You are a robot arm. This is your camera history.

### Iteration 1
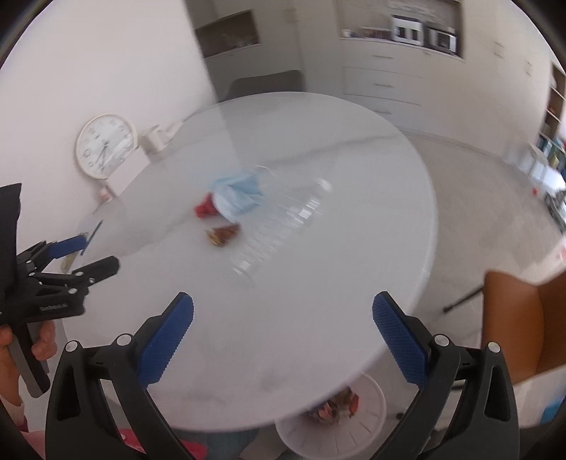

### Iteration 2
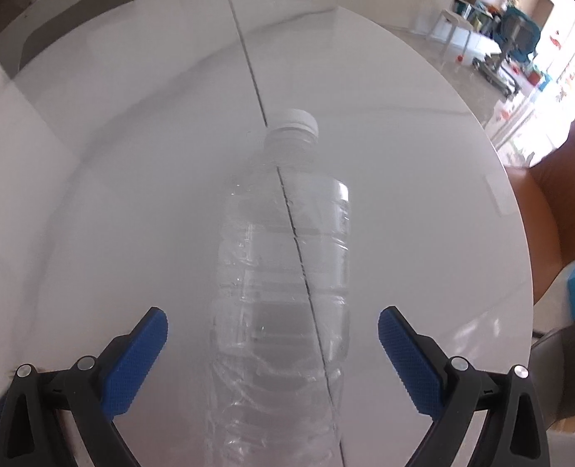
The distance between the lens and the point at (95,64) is twenty-three centimetres.
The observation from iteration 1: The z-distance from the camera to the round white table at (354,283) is thirty centimetres.
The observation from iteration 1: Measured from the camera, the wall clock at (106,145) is fifty-seven centimetres away.
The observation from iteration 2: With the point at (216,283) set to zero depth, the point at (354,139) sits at four centimetres.
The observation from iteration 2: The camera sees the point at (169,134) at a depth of seventeen centimetres.
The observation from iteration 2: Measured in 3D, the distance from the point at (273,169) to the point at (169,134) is nine centimetres.
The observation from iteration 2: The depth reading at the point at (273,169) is sixteen centimetres.
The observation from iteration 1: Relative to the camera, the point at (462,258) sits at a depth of ninety-seven centimetres.
